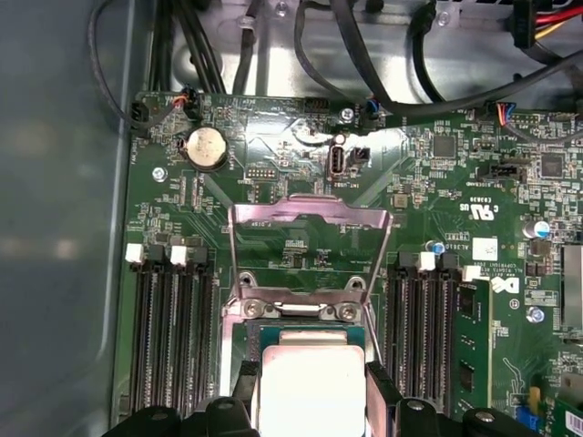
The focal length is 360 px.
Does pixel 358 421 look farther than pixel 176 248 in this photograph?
No

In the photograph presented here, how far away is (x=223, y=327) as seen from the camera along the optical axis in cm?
17.7

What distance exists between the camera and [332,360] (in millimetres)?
140

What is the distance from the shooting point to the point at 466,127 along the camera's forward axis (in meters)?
0.189

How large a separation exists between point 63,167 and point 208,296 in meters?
0.085

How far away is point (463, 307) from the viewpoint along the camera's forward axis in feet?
0.557

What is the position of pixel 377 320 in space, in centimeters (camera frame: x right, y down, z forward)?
(4.3, 4.9, 17.9)

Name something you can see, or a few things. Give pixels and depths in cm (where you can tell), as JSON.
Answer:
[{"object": "small flat silver-topped cpu", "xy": [315, 388], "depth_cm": 13.7}, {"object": "green circuit board", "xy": [272, 164], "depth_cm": 18.6}, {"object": "thin silvery cpu cover", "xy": [310, 212]}]

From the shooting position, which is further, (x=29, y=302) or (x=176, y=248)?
(x=176, y=248)

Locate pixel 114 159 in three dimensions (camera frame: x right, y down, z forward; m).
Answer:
(-0.086, -0.031, 0.174)

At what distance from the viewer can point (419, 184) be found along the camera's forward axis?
0.187 m

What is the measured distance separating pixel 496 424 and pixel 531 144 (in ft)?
0.502

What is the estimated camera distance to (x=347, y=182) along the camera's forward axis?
0.186m

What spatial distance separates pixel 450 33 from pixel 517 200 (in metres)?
0.104

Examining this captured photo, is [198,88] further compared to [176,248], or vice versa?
[198,88]

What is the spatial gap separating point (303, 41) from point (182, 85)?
7.3cm

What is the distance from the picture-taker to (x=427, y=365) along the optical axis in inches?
6.96

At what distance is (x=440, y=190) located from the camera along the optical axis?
0.187 meters
